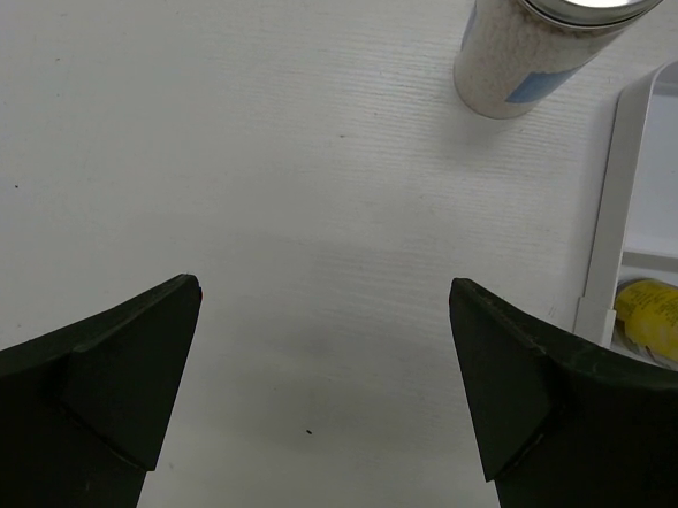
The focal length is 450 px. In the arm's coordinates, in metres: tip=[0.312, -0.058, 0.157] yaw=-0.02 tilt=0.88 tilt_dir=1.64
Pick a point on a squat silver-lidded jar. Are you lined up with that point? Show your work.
Squat silver-lidded jar: at (547, 13)
Where the gripper would land if lowered vertically: (354, 260)
Error right in the image: about 0.072 m
Error up in the image: about 0.088 m
Image right, in the arm's axes = (cos(yaw), sin(yaw)) = (cos(-0.02), sin(-0.02)) = (1.000, -0.020)
Image up, in the arm's axes = (-sin(yaw), cos(yaw)) = (0.020, 1.000)
Move = error right * image right + error up * image up = 0.072 * (1.000, -0.020) + 0.088 * (0.020, 1.000) = (0.074, 0.087) m
Target = tip + move = (0.312, -0.058) + (0.074, 0.087) = (0.386, 0.029) m
Length of the move = sqrt(0.074^2 + 0.087^2) = 0.114 m
Lined up (within 0.02 m)? 0.114 >= 0.02, so no
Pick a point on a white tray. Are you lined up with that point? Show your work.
White tray: at (654, 232)
Where the gripper would land if lowered vertically: (354, 260)
Error right in the image: about 0.179 m
Error up in the image: about 0.020 m
Image right, in the arm's axes = (cos(yaw), sin(yaw)) = (cos(-0.02), sin(-0.02)) = (1.000, -0.020)
Image up, in the arm's axes = (-sin(yaw), cos(yaw)) = (0.020, 1.000)
Move = error right * image right + error up * image up = 0.179 * (1.000, -0.020) + 0.020 * (0.020, 1.000) = (0.179, 0.016) m
Target = tip + move = (0.312, -0.058) + (0.179, 0.016) = (0.491, -0.042) m
Length of the move = sqrt(0.179^2 + 0.016^2) = 0.180 m
Lined up (within 0.02 m)? 0.180 >= 0.02, so no
